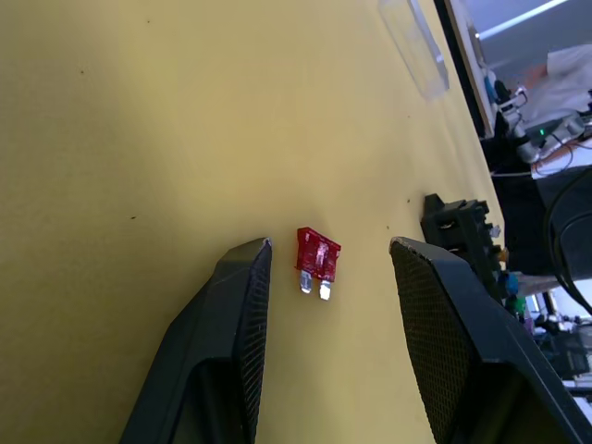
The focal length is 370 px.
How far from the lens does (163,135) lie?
84 millimetres

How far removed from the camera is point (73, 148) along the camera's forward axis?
0.224 feet

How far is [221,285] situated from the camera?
0.071 m

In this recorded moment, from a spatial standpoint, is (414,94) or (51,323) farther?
(414,94)

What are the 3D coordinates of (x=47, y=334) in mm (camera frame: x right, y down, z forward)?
(-41, 19, 60)

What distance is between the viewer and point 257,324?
0.248ft

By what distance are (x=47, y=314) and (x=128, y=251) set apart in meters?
0.017

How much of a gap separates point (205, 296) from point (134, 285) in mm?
15

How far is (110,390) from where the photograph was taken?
2.55 inches

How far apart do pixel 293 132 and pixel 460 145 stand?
0.322m

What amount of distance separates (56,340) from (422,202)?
20.8 centimetres

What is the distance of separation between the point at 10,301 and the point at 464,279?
0.078 metres

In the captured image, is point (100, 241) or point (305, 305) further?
point (305, 305)

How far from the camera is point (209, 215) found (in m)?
0.089

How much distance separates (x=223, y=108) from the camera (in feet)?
0.332

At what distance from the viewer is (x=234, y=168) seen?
0.099 meters

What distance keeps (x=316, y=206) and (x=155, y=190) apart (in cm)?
6.0

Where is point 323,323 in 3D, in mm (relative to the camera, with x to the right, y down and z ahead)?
(8, 32, 112)

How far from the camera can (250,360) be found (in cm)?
6.6

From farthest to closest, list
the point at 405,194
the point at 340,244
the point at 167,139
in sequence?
the point at 405,194, the point at 340,244, the point at 167,139

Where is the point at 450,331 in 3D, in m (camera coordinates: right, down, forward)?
(0.027, 0.019, 0.063)

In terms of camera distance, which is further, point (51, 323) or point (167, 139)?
point (167, 139)

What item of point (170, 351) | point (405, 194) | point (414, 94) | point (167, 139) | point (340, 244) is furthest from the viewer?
point (414, 94)
